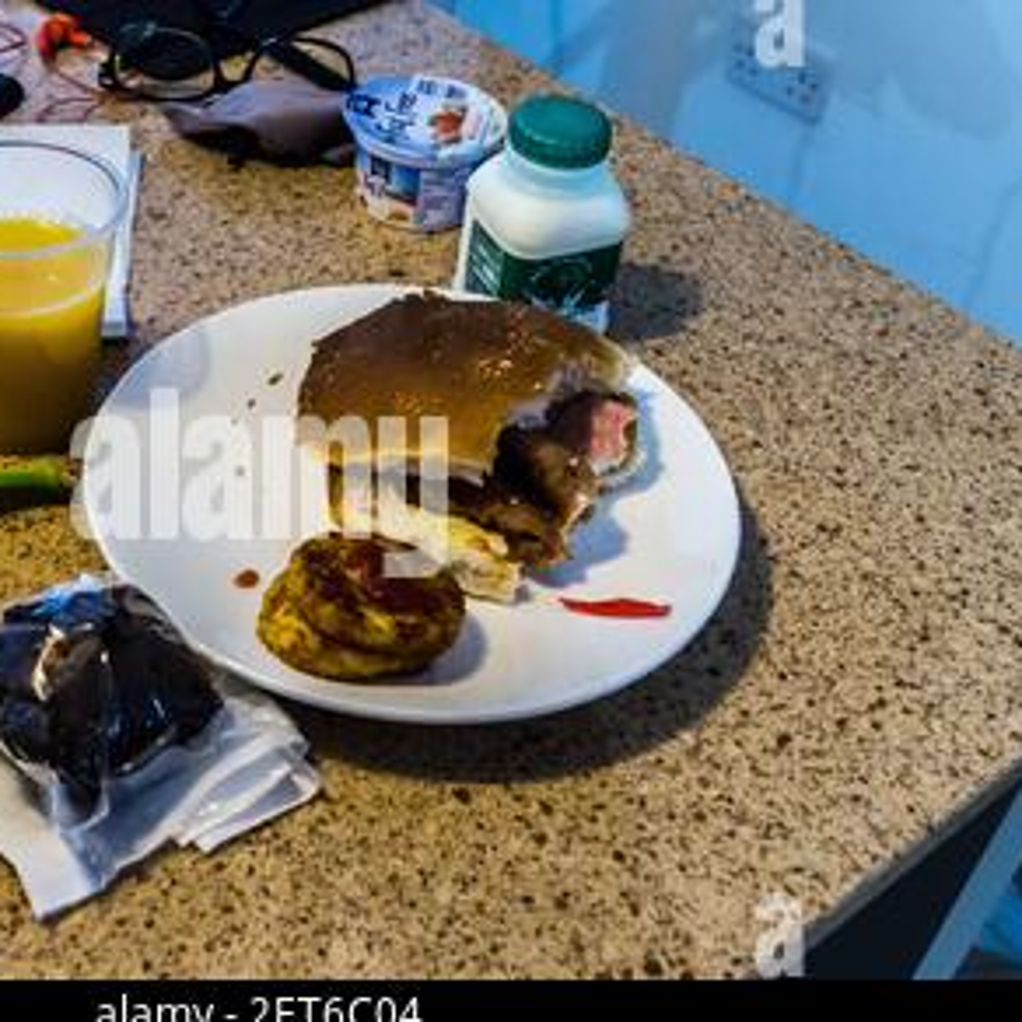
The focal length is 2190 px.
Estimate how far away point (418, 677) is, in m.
0.799
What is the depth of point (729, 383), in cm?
97.5
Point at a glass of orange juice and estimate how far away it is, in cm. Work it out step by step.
Location: (15, 281)
Edge pixels: (5, 141), (29, 449)
Size in the image = sqrt((29 - 5)^2 + (449 - 141)^2) = 309 px
True size ≈ 12.6 cm
Depth = focal length * true size / size in the image = 2190 * 12.6 / 309 = 89.3 cm
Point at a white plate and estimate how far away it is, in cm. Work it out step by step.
Location: (495, 642)
Edge pixels: (89, 446), (712, 614)
Size in the image = sqrt((712 - 89)^2 + (614 - 446)^2) = 645 px
True size ≈ 24.9 cm
Depth = focal length * true size / size in the image = 2190 * 24.9 / 645 = 84.5 cm
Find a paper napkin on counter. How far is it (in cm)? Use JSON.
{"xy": [138, 803], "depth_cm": 76.5}
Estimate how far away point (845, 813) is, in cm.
78.1
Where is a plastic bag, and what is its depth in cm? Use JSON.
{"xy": [103, 740], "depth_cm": 74.9}
